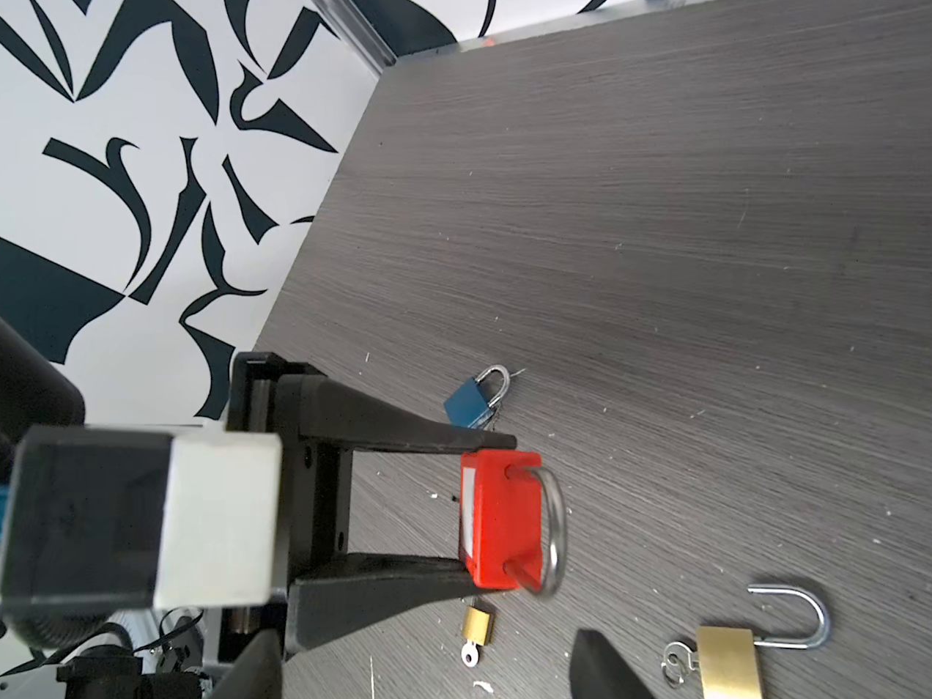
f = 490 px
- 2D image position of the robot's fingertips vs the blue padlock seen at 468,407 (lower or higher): Lower
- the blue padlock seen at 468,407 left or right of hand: Right
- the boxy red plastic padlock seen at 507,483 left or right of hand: Right
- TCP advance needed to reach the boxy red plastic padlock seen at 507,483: 6.2 centimetres
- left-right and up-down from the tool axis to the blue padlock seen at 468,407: Right by 3.6 centimetres; down by 12.0 centimetres
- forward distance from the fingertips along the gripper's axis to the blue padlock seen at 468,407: 29.3 centimetres
